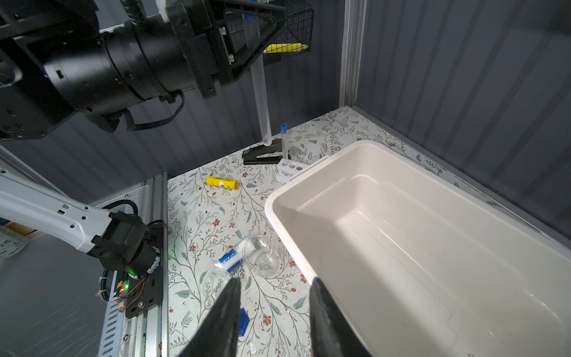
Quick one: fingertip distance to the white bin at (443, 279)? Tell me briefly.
39.1 cm in a straight line.
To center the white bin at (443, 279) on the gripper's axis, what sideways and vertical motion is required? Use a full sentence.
The gripper should go 28.6 cm to the right and 21.3 cm down.
